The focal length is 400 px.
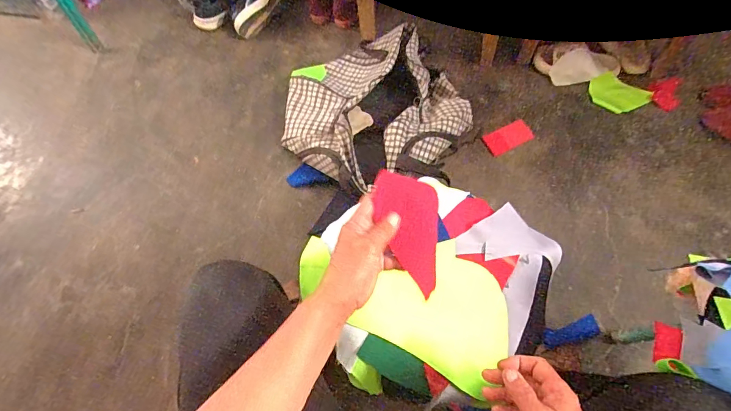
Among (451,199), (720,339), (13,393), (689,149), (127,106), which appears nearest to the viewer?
(720,339)

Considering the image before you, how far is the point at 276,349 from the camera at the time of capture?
0.37 metres

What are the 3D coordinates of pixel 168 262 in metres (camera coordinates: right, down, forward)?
(-0.482, 0.139, 0.969)

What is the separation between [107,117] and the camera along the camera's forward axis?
3.949ft

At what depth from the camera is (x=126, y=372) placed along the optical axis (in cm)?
87.6

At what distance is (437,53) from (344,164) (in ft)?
1.60

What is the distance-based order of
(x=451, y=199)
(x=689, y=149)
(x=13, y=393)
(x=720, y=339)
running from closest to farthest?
(x=720, y=339) → (x=451, y=199) → (x=13, y=393) → (x=689, y=149)

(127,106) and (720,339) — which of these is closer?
(720,339)

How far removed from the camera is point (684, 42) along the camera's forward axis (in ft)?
3.62

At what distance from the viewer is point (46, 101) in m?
1.25

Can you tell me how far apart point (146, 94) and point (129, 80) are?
9.8 cm

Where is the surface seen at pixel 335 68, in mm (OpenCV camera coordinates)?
(-89, -402, 1165)

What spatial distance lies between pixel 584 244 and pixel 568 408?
0.68 meters

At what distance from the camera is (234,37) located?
1.31 metres

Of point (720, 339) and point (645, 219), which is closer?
point (720, 339)

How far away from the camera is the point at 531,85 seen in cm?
117.1

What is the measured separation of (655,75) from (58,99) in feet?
5.97

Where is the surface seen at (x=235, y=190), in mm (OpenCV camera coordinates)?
(-347, -40, 1063)

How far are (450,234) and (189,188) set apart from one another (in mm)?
767

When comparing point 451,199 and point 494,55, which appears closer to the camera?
point 451,199

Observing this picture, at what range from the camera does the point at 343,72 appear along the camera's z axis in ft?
3.76

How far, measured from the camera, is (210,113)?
1.19m

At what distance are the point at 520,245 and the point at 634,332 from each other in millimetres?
417
